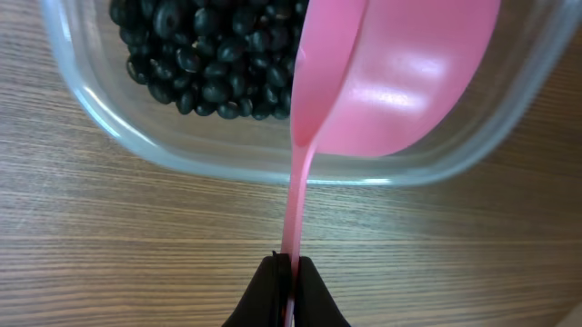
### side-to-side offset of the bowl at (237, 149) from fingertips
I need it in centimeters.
3.1 left

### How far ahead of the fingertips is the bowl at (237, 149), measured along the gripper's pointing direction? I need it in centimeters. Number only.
9.7

